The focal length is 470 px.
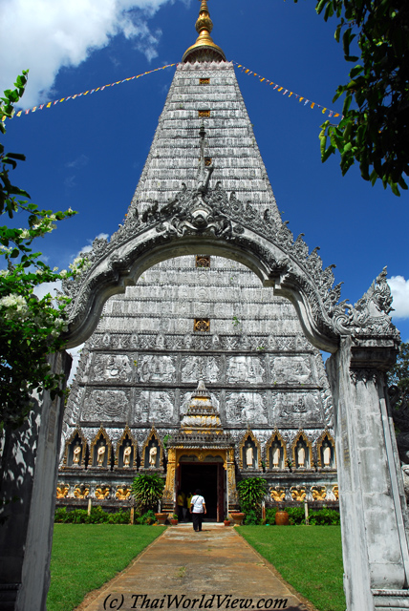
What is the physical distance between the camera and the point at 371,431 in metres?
5.15

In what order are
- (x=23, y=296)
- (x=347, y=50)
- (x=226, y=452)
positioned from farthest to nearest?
(x=226, y=452), (x=23, y=296), (x=347, y=50)

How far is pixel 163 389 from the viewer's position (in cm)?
2456

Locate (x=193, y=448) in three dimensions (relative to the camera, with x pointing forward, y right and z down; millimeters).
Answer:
(17328, -402, 5222)

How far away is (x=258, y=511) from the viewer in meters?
17.2

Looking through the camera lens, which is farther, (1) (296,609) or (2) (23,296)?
(1) (296,609)

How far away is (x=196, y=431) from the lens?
58.7 feet

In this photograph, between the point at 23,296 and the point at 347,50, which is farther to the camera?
the point at 23,296

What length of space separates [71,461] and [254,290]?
578 inches

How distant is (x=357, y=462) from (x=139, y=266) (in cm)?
342

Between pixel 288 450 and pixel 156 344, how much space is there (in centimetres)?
923

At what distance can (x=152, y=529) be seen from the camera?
46.1 ft

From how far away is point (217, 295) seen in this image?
28594 mm

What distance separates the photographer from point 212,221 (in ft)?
19.9

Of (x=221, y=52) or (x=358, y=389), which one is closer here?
(x=358, y=389)

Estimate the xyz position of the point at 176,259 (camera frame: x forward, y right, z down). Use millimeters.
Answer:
(29562, -1758, -2890)

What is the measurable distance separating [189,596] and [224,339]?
20599mm

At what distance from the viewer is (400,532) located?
4840 mm

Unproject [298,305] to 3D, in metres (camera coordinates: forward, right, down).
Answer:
(5.99, 1.19, -0.01)

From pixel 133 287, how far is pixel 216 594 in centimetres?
2400

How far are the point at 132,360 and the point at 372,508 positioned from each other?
845 inches

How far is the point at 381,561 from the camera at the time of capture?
471cm

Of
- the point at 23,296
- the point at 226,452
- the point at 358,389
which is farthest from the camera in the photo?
the point at 226,452
